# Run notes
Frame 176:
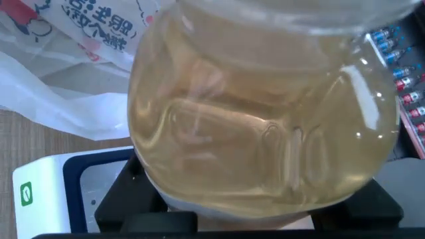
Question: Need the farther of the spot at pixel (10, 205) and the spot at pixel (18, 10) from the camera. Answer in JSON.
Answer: {"result": "spot at pixel (18, 10)"}

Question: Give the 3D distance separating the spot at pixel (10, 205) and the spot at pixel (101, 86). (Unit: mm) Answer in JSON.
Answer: {"result_mm": 159}

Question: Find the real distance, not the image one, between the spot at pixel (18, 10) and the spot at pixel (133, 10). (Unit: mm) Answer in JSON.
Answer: {"result_mm": 138}

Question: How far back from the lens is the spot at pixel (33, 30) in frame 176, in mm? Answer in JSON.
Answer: {"result_mm": 242}

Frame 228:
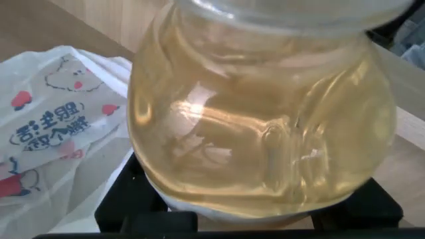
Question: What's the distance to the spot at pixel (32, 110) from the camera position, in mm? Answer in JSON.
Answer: {"result_mm": 301}

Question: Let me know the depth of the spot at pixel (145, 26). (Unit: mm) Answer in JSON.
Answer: {"result_mm": 457}

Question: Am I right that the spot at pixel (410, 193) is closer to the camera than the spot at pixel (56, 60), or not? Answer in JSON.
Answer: {"result": false}

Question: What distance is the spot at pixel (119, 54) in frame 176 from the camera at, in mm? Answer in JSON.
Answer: {"result_mm": 334}

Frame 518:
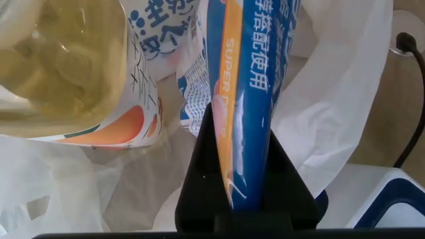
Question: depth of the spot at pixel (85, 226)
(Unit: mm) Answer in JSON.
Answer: {"result_mm": 171}

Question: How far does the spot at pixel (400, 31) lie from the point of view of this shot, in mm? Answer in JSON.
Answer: {"result_mm": 238}

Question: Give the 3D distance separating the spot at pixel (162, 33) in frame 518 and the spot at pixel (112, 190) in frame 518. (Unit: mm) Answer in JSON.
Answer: {"result_mm": 146}

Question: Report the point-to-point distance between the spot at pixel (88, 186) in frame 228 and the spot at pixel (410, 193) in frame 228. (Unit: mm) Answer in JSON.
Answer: {"result_mm": 586}

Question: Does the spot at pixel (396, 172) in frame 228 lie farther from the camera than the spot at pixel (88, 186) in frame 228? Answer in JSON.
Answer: {"result": true}

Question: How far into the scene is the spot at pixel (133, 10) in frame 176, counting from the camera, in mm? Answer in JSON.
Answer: {"result_mm": 324}

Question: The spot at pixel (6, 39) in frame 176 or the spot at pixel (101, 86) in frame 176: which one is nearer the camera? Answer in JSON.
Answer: {"result": "spot at pixel (6, 39) in frame 176"}

